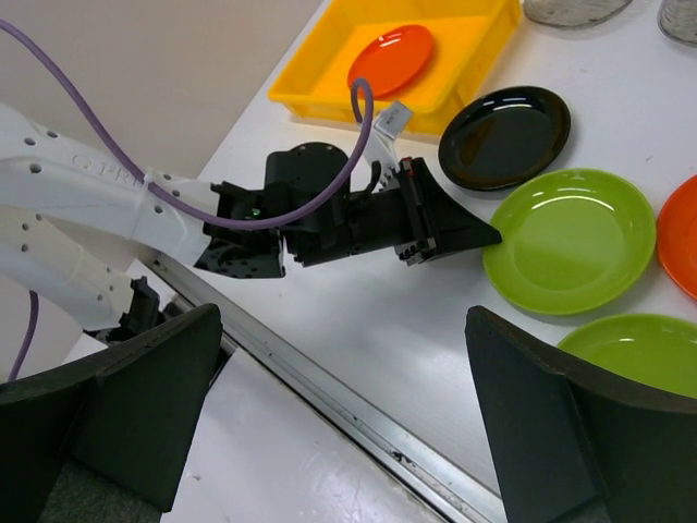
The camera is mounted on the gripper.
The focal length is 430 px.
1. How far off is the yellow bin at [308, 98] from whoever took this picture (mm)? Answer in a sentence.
The distance between the lens and the yellow bin at [308, 98] is 669 millimeters.
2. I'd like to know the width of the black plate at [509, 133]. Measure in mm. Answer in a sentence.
The estimated width of the black plate at [509, 133] is 147 millimeters.
